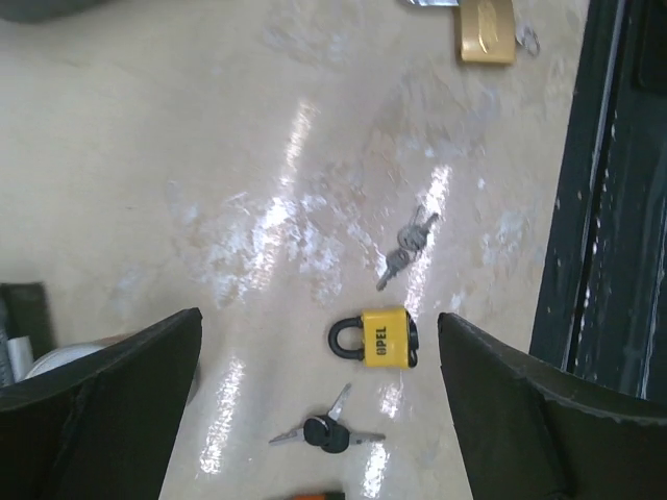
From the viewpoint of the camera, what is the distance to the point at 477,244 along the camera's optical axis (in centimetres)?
35.6

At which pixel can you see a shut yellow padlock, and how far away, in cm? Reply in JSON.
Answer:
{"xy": [383, 339], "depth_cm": 31.4}

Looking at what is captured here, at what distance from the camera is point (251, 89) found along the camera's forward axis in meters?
0.354

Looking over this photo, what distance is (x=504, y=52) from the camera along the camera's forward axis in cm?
36.1

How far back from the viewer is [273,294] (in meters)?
0.338

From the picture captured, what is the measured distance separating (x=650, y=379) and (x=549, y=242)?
14.6 cm

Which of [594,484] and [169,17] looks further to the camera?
[169,17]

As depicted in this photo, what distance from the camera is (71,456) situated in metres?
0.075

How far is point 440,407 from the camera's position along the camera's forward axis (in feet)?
1.115

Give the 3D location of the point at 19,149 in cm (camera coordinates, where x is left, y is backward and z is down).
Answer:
(26.6, -33.3, -8.6)

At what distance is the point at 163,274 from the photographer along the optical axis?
0.332 metres

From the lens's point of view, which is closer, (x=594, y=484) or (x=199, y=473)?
(x=594, y=484)

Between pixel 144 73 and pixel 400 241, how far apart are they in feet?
0.868

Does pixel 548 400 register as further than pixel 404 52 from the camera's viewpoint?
No

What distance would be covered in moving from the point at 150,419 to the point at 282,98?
306mm

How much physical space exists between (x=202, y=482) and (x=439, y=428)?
0.644 feet

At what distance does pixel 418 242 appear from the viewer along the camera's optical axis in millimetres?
350

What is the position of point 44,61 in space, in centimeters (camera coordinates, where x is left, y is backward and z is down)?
(25.2, -34.2, -16.3)
